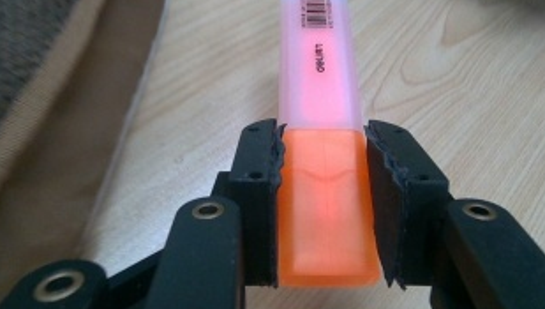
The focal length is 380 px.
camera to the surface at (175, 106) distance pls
about 16.0 centimeters

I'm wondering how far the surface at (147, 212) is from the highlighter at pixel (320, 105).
about 7.2 centimeters

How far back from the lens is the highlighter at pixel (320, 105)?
about 10.1 centimeters

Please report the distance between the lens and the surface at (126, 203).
about 13.4 centimeters

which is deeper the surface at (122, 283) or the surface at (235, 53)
the surface at (235, 53)

